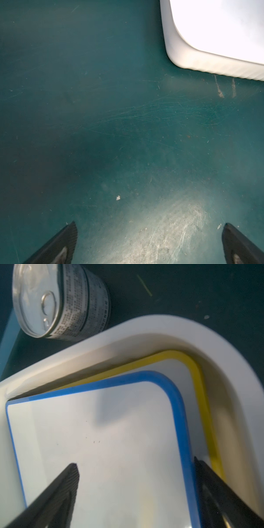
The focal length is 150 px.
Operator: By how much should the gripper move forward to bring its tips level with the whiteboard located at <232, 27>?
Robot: about 343 mm
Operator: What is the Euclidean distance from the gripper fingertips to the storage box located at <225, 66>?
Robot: about 329 mm
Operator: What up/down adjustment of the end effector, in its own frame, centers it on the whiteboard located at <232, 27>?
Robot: up 151 mm
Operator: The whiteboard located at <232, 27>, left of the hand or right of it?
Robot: right
